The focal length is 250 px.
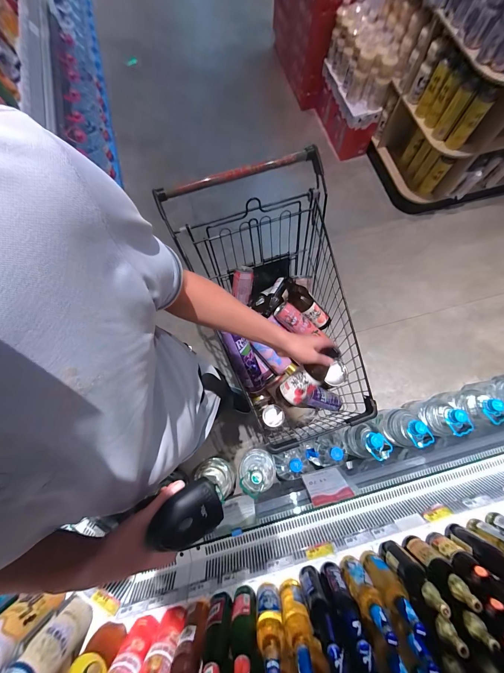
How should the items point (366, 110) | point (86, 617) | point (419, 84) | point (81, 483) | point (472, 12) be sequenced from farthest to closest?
point (366, 110), point (419, 84), point (472, 12), point (86, 617), point (81, 483)

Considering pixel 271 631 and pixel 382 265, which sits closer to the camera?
pixel 271 631

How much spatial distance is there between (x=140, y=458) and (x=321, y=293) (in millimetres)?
773

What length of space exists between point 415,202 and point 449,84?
2.010 ft

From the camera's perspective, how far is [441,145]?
4.644ft

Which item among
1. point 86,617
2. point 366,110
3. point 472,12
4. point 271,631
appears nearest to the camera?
point 271,631

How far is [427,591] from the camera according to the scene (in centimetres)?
66.4

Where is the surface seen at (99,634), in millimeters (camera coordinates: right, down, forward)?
(-465, 909, 775)

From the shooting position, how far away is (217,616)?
75.7cm

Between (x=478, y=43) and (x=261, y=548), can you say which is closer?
(x=261, y=548)

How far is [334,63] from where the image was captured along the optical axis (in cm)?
168.1

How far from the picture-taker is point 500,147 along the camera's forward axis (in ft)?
4.431

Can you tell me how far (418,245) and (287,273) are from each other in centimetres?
127.8

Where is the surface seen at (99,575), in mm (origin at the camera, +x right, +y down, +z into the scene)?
(-185, 288, 306)

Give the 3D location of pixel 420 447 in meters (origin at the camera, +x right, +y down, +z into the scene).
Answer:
(0.731, 0.479, 1.096)

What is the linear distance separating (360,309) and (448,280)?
65.6 centimetres

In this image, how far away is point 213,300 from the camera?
1.521 feet

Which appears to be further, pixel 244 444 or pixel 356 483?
pixel 244 444

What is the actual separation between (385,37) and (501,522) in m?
2.360

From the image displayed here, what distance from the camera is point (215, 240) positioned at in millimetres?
752

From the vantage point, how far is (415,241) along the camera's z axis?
1.716 m

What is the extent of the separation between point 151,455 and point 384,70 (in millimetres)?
2138

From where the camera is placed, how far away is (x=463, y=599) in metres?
0.643
